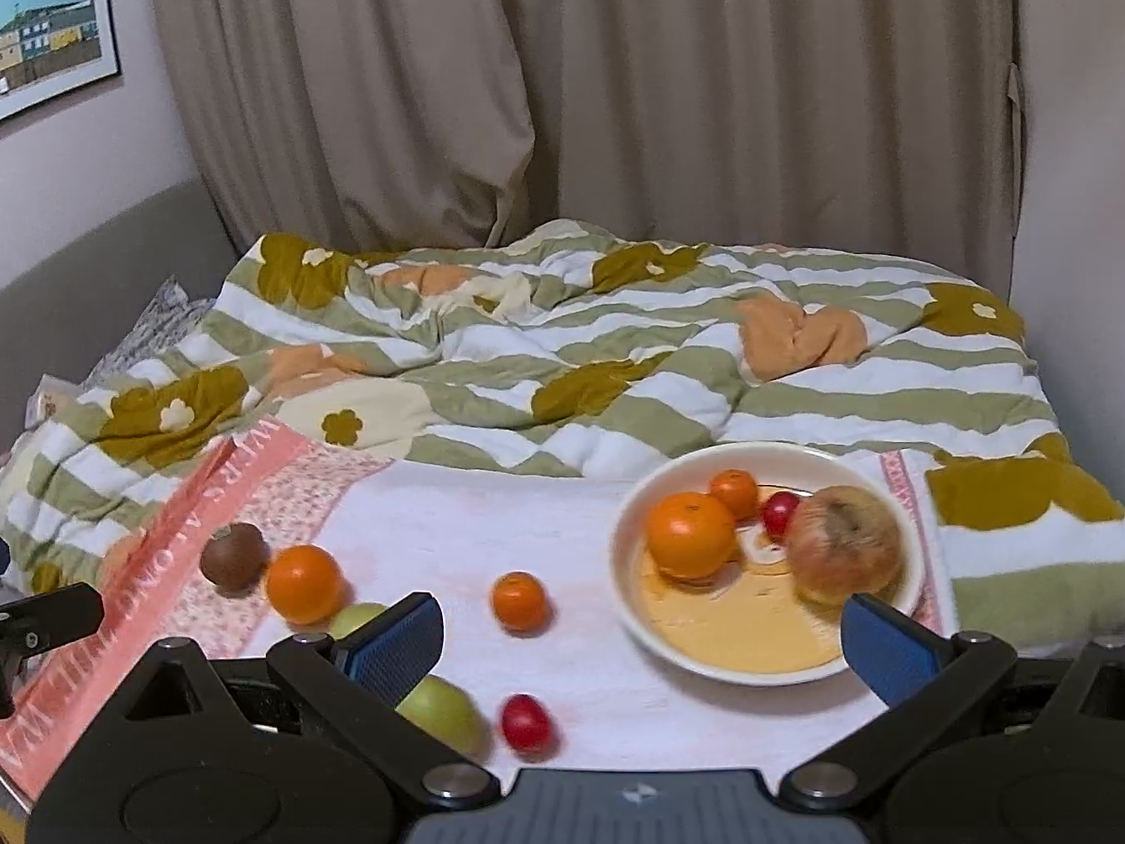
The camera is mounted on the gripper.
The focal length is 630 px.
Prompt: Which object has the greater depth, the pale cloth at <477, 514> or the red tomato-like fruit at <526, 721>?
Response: The pale cloth.

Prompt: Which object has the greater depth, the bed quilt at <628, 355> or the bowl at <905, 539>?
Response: The bed quilt.

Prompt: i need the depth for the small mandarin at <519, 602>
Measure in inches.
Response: Around 14.6 in.

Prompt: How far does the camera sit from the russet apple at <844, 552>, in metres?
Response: Around 0.330 m.

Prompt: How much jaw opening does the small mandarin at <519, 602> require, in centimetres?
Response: Around 3.8 cm.

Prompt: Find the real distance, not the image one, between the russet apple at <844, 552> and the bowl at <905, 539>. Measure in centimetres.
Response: Around 7.1 cm.

